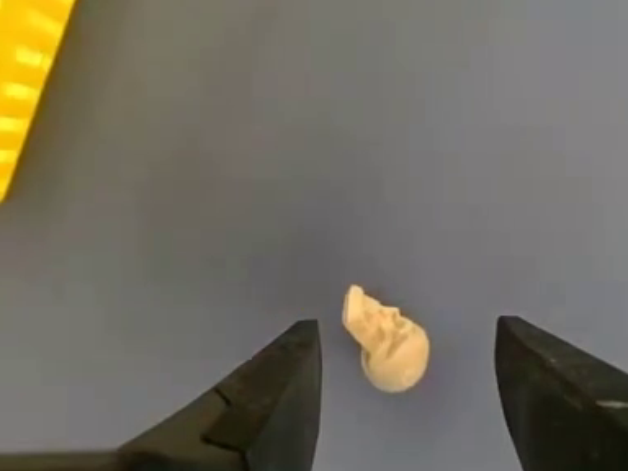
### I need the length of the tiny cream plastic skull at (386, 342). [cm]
I'd guess 2.3 cm.

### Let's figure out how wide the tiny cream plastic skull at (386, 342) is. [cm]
1.4 cm wide.

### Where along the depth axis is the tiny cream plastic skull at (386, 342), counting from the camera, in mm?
Its depth is about 117 mm.

